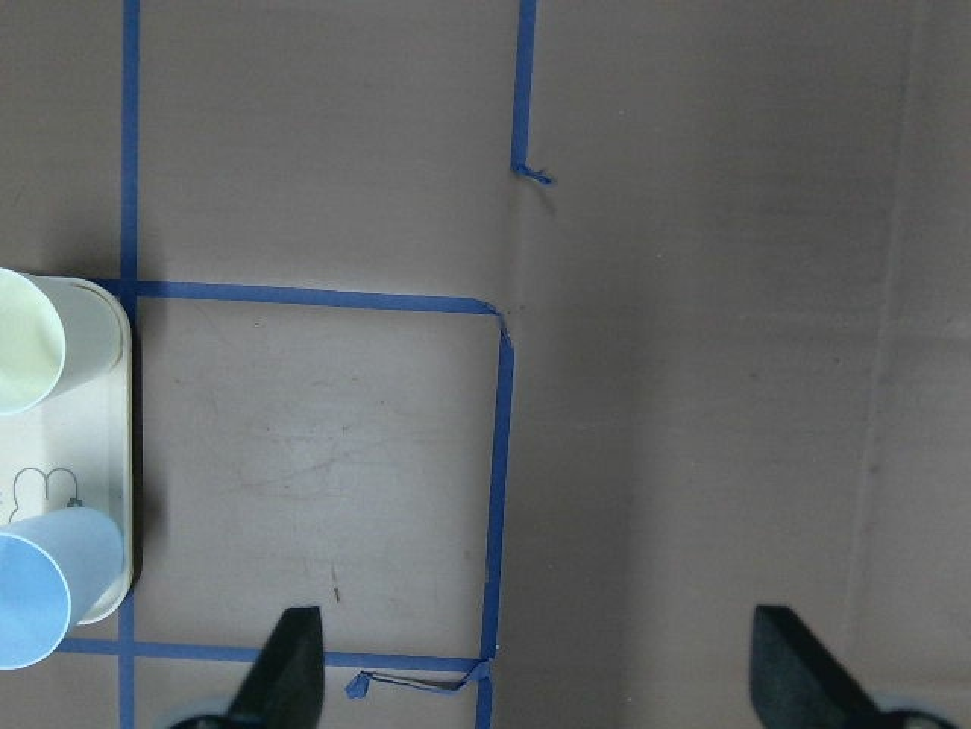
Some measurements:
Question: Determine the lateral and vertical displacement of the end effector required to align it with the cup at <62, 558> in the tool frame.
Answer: left 24.7 centimetres, down 7.1 centimetres

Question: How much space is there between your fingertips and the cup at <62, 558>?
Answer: 33.4 centimetres

